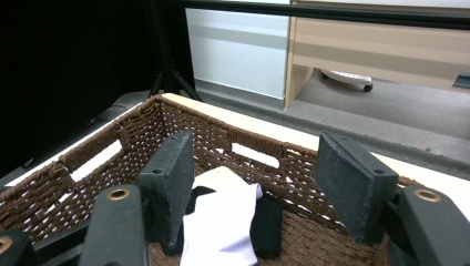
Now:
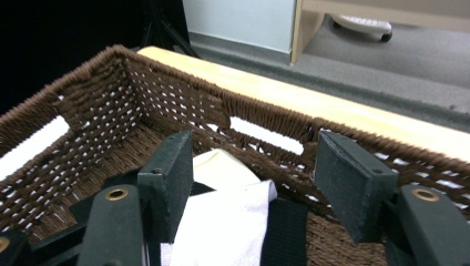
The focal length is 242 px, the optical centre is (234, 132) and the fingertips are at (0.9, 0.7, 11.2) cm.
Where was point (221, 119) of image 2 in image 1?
[226, 144]
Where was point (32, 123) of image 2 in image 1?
[104, 142]
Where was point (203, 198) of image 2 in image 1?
[206, 198]
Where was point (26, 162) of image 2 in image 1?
[94, 169]
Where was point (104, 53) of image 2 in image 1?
[149, 99]
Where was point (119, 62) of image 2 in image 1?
[157, 105]
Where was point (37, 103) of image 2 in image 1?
[109, 130]
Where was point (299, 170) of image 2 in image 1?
[277, 178]
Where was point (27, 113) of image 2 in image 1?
[102, 136]
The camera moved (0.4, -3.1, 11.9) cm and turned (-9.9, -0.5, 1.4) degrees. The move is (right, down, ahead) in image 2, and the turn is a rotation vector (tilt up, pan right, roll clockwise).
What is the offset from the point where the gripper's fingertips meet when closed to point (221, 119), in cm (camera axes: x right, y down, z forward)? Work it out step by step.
Match in image 1: (226, 144)
Lens distortion: small
Without the rotation = (226, 144) rotated by (9.9, 0.5, -1.4) degrees = (228, 102)
Disparity in y = 102 − 119 = -17 px
Pixels from centre = 102 − 132 = -30 px
Depth = (focal length × move down − pixels from centre × move ahead) / disparity = (242 × (-3.1) − (-30) × 11.9) / (-17) = (-750.2 − (-357)) / (-17) = -393.2 / (-17) = 23.1 cm
Right of the camera = (x − centre x) × depth / focal length = (221 − 234) × 23.1 / 242 = -1.2 cm
Down from the camera = (y − centre y) × depth / focal length = (119 − 132) × 23.1 / 242 = -1.2 cm
Offset = (right, down, depth) − fingertips = (-1.2, -1.2, 23.1) − (0.9, 0.7, 11.2) = (-2.1, -1.9, 11.9) cm
Between the fingers? no
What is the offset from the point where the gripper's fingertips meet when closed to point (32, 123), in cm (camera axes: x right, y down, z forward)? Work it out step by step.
Match in image 1: (104, 142)
Lens distortion: small
Without the rotation = (104, 142) rotated by (9.9, 0.5, -1.4) degrees = (106, 103)
Disparity in x = 106 − 32 = 74 px
Pixels from centre = 106 − 234 = -128 px
Depth = (focal length × move right − pixels from centre × move ahead) / disparity = (242 × 0.4 − (-128) × 11.9) / 74 = (96.8 − (-1523.2)) / 74 = 1620 / 74 = 21.9 cm
Right of the camera ≈ -18.5 cm
Down from the camera ≈ -0.8 cm
Offset = (right, down, depth) − fingertips = (-18.5, -0.8, 21.9) − (0.9, 0.7, 11.2) = (-19.4, -1.5, 10.7) cm
Between the fingers? no
